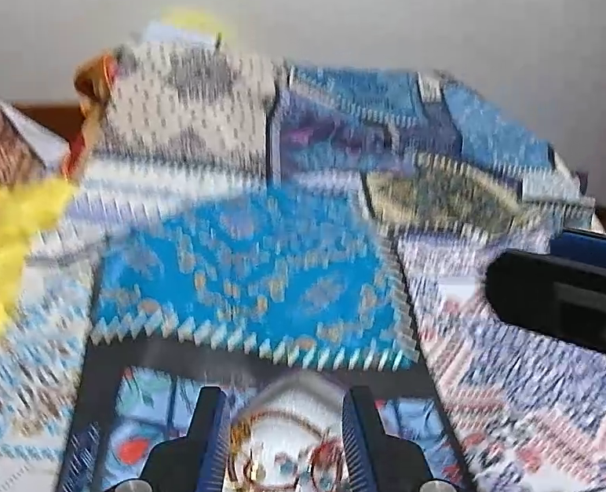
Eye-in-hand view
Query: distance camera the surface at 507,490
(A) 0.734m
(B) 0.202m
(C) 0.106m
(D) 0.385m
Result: B
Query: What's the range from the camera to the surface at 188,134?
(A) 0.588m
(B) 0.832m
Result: A
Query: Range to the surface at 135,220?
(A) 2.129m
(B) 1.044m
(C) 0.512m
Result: C
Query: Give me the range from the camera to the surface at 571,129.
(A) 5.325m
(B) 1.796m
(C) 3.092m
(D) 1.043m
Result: B
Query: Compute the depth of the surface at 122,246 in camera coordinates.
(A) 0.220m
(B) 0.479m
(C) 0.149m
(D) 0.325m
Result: D
